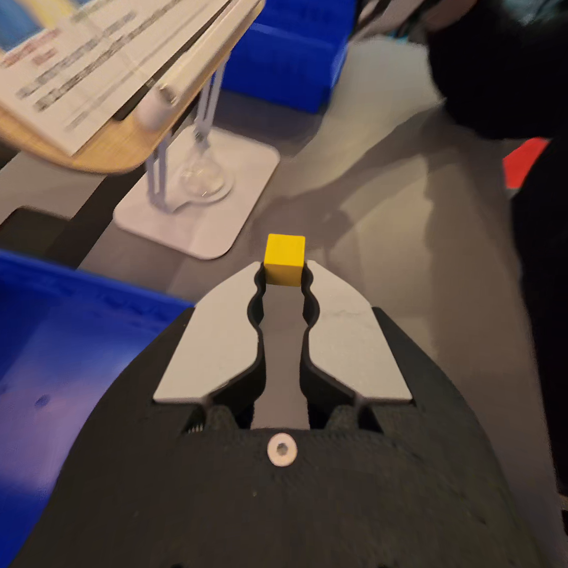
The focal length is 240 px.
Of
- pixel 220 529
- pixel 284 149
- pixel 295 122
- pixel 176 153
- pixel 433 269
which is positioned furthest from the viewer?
pixel 295 122

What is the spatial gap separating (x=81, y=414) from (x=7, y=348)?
0.110 metres

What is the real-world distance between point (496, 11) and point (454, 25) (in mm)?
52

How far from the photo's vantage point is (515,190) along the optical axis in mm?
414

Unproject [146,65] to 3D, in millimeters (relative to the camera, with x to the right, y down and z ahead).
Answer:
(-97, -154, 168)

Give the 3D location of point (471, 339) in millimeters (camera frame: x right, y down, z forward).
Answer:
(234, 70, 298)

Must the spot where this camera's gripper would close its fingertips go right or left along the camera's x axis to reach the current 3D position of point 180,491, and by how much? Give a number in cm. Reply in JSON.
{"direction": "left", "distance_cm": 1.9}

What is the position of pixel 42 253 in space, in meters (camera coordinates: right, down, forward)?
(-0.298, -0.037, 0.294)

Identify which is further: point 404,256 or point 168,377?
point 404,256

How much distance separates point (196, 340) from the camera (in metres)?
0.079

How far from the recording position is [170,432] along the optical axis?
0.181ft

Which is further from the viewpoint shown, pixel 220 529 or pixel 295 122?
pixel 295 122

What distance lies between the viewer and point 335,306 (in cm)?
9.4

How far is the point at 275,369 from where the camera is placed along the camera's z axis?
0.264m

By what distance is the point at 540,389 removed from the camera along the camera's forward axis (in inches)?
11.07

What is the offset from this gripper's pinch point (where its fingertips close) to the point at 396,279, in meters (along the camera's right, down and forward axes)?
(0.153, 0.004, 0.180)

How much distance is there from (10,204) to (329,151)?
0.467m

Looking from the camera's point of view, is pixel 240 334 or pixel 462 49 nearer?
pixel 240 334

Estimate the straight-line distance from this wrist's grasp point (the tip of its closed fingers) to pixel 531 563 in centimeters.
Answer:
12.5

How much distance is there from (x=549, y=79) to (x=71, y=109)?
596 mm

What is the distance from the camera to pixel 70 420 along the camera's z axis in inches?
8.97

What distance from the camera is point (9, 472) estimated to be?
209mm

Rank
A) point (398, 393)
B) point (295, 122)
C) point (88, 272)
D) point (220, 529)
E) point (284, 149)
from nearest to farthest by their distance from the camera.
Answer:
point (220, 529) < point (398, 393) < point (88, 272) < point (284, 149) < point (295, 122)

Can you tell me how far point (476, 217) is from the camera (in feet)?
1.240

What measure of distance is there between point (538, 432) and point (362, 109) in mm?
555

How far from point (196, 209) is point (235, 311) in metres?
0.290

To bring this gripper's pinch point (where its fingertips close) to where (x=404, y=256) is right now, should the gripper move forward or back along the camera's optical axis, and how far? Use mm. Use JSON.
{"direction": "forward", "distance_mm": 195}
